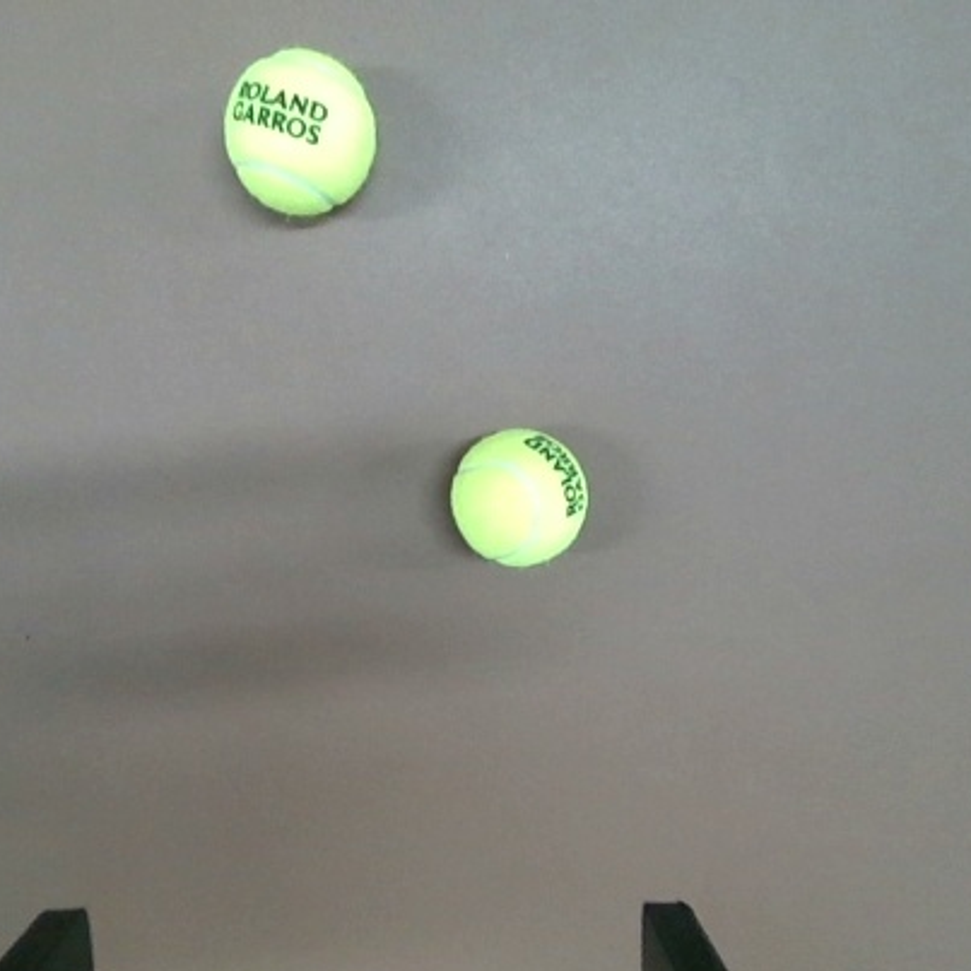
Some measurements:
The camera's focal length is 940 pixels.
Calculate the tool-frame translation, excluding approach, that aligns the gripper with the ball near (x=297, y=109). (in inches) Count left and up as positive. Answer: (1.7, 9.1)
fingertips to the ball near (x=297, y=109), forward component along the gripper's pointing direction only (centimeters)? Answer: 25.6
